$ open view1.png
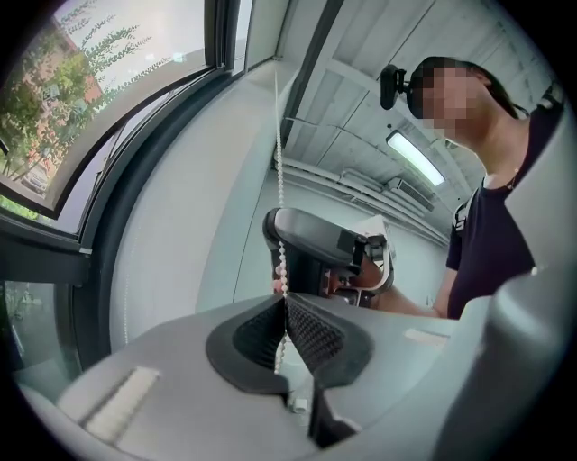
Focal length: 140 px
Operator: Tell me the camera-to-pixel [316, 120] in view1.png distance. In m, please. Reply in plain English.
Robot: Somewhere near 1.35m.
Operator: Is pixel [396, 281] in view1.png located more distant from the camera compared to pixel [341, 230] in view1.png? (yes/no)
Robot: Yes.
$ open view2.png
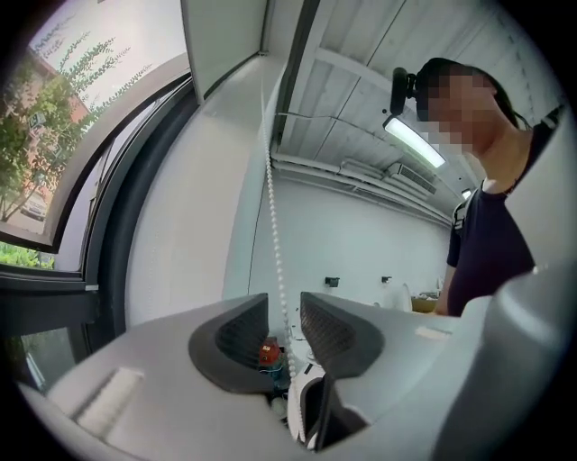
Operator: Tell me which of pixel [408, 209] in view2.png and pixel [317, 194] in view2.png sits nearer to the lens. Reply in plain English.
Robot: Pixel [317, 194] in view2.png.
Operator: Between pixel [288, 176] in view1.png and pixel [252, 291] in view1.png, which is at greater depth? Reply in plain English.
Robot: That would be pixel [288, 176] in view1.png.
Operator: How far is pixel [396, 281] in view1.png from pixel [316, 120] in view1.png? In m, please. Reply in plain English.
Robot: Best guess: 3.11m.
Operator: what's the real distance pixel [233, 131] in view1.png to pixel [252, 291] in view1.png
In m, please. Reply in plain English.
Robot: Looks like 1.65m.
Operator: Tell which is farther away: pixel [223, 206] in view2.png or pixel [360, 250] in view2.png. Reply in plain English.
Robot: pixel [360, 250] in view2.png
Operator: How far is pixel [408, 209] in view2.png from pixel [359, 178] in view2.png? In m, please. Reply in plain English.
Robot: roughly 1.90m
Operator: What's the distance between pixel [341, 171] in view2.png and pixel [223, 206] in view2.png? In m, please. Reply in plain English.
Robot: roughly 1.87m
